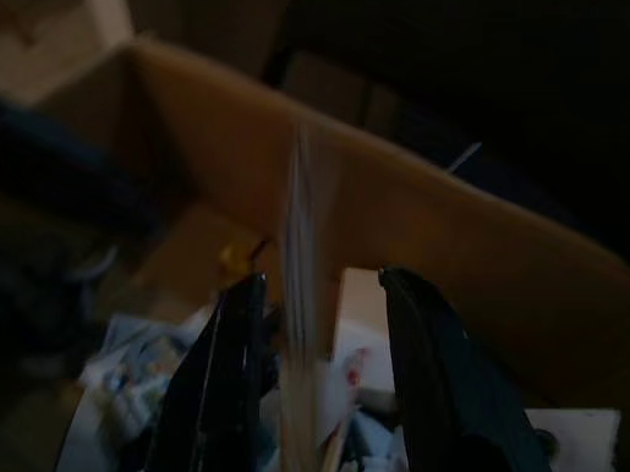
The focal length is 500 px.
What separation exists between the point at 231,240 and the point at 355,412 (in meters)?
0.195

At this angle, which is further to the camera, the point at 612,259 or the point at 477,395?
the point at 612,259

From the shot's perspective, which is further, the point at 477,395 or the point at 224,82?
the point at 224,82

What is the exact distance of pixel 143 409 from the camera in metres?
0.349

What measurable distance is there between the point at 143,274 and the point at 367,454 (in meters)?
0.236

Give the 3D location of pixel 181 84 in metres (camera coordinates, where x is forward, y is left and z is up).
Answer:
(0.364, 0.100, 0.113)

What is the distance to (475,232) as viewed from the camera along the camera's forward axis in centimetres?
31.0

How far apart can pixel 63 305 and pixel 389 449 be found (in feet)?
0.827

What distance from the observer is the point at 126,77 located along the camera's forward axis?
14.90 inches

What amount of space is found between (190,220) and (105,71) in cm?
15.3

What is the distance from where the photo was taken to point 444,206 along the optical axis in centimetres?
30.7

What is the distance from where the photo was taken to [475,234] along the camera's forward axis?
31.0 cm

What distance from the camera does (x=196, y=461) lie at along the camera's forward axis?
62mm

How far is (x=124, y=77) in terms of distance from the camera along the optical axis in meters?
0.377

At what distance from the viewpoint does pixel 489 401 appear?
2.79 inches

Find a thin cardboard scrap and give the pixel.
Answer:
(299, 295)

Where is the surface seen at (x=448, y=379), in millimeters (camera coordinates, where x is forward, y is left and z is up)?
(74, -19, -21)

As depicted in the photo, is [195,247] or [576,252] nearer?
[576,252]
